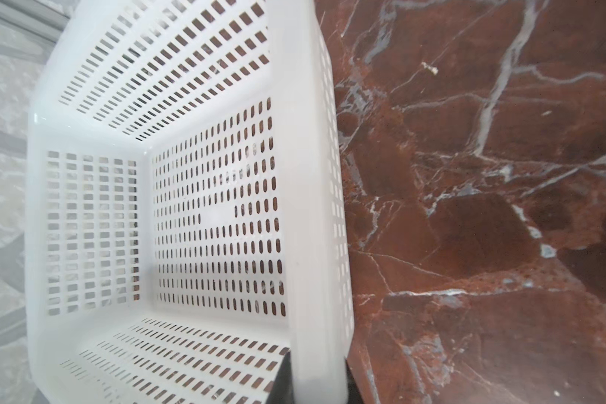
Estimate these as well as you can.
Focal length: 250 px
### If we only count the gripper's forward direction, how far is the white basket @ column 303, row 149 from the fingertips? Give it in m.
0.011 meters

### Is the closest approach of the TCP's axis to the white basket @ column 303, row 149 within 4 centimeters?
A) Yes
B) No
B

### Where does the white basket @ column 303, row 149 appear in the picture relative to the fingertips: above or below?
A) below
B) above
B

